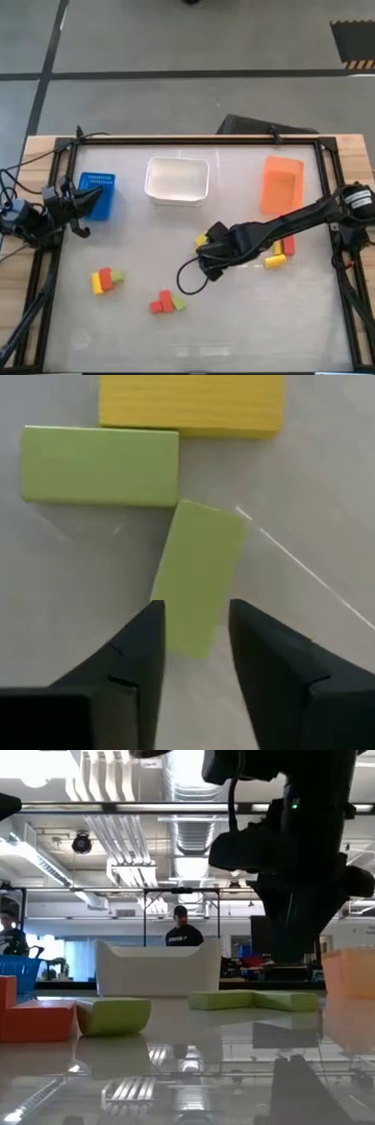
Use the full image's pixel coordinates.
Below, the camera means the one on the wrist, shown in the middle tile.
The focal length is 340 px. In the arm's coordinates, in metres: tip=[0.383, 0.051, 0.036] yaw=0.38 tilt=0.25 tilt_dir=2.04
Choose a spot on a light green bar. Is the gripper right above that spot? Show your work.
Light green bar: pixel (200, 573)
Spot straight below the gripper: (200, 602)
Offset right in the image: about 0.000 m
Offset up in the image: about 0.011 m
Image right, in the arm's axes = (cos(yaw), sin(yaw)) = (cos(0.38), sin(0.38)) = (0.929, 0.371)
Image up, in the arm's axes = (-sin(yaw), cos(yaw)) = (-0.371, 0.929)
Move = offset right * image right + offset up * image up = 0.000 * (0.929, 0.371) + 0.011 * (-0.371, 0.929) = (-0.004, 0.010) m
New position = tip + move = (0.383, 0.051) + (-0.004, 0.010) = (0.379, 0.061) m
Length of the move = sqrt((-0.004)^2 + 0.010^2) = 0.011 m
Lined up (within 0.02 m)? 0.011 < 0.02, so yes
